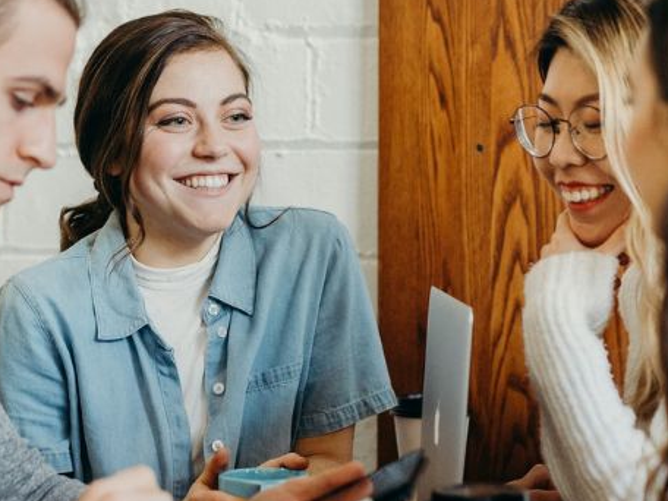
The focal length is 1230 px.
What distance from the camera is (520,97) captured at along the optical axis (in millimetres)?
1729

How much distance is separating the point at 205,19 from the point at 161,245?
314 mm

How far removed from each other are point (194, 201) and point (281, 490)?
57 centimetres

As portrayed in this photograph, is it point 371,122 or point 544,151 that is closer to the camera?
point 544,151

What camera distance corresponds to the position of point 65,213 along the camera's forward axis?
176 cm

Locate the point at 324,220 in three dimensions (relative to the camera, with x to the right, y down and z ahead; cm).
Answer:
(-1, -4, 169)

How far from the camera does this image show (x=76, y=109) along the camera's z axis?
1.66 m

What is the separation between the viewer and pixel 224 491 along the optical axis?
4.37 ft

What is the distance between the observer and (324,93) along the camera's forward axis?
1.79 metres

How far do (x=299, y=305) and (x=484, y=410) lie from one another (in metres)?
0.33

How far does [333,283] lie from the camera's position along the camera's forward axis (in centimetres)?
168

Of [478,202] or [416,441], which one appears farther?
[478,202]

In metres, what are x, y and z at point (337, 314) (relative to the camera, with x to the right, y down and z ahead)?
(0.00, 0.09, 1.67)

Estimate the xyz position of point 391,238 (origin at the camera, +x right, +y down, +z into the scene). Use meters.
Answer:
(0.08, -0.02, 1.77)

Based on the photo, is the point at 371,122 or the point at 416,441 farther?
the point at 371,122

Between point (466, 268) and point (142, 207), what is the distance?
468 mm

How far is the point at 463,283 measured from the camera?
1.77 m

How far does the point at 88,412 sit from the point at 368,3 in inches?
27.6

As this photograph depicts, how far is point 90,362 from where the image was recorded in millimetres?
1550

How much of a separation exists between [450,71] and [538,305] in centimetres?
53

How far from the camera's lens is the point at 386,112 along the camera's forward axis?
69.1 inches
